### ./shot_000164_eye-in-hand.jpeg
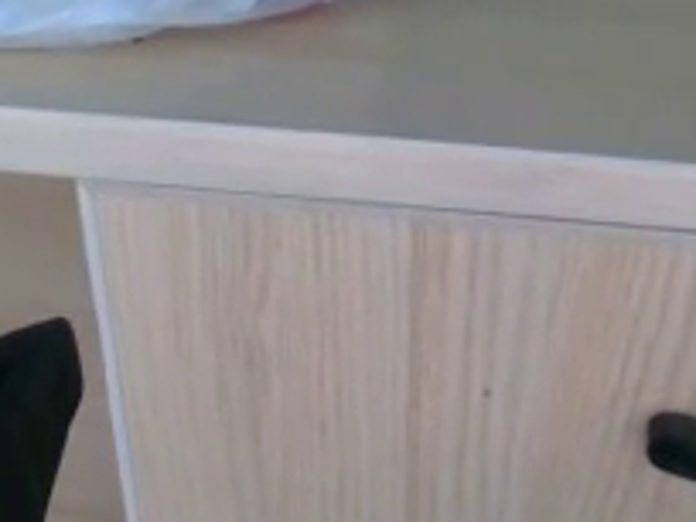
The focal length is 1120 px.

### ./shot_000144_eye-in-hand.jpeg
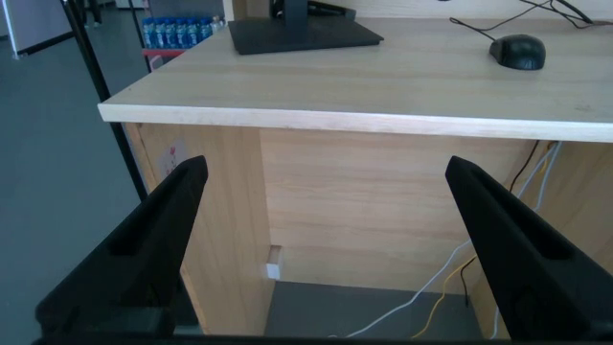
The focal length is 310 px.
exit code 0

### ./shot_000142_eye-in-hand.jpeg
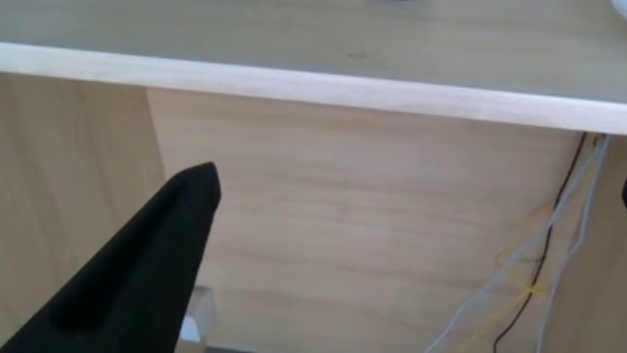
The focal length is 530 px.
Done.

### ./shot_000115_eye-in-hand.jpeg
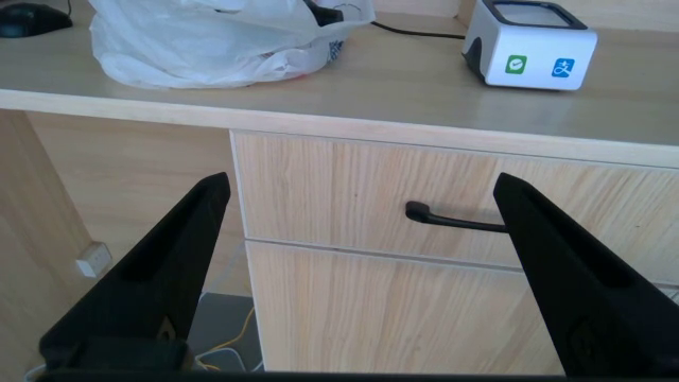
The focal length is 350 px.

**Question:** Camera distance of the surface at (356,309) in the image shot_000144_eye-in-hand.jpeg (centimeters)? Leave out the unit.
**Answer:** 107.8

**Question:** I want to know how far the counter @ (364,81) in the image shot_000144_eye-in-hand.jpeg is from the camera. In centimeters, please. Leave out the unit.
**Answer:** 35.0

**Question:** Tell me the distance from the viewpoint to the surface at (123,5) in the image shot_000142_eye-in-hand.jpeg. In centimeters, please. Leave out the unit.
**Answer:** 39.8

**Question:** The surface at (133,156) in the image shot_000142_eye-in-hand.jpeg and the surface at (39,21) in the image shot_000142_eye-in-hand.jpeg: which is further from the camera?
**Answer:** surface at (133,156) in the image shot_000142_eye-in-hand.jpeg

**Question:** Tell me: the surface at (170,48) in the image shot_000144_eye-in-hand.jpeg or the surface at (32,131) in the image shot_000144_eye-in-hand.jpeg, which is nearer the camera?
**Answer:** surface at (170,48) in the image shot_000144_eye-in-hand.jpeg

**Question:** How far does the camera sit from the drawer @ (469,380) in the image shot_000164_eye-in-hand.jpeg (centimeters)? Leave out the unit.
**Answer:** 32.4

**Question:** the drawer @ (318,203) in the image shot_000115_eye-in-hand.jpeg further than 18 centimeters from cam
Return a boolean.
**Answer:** True

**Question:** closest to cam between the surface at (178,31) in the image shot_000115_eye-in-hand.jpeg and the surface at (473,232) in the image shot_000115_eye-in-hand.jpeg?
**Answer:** surface at (178,31) in the image shot_000115_eye-in-hand.jpeg

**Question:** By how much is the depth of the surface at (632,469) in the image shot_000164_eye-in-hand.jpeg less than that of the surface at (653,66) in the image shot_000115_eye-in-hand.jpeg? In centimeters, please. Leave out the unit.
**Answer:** 5.7

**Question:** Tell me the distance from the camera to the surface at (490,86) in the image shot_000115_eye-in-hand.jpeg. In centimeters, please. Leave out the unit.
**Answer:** 34.4

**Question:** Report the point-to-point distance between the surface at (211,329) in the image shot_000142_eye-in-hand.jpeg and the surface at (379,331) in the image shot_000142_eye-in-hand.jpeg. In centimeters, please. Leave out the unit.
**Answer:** 36.5

